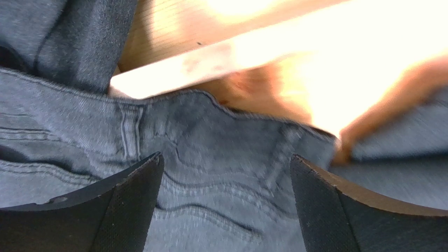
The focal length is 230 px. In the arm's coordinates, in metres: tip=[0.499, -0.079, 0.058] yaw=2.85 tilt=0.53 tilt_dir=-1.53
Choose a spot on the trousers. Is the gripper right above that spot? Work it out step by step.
Trousers: pixel (209, 146)
Going straight down, the gripper lands at: (232, 139)
Gap right in the image ≈ -0.018 m
Gap up in the image ≈ -0.006 m
Image right, in the arm's axes = (cos(yaw), sin(yaw)) = (cos(2.85), sin(2.85)) = (-0.958, 0.287)
Image up, in the arm's axes = (-sin(yaw), cos(yaw)) = (-0.287, -0.958)
Move = gap right × image right + gap up × image up = -0.018 × (-0.958, 0.287) + (-0.006) × (-0.287, -0.958) = (0.019, 0.001) m
Goal = tip + move = (0.499, -0.079) + (0.019, 0.001) = (0.518, -0.078) m
Distance to move = √(0.019² + 0.001²) = 0.019 m
Lined up (within 0.02 m)? 0.019 < 0.02, so yes
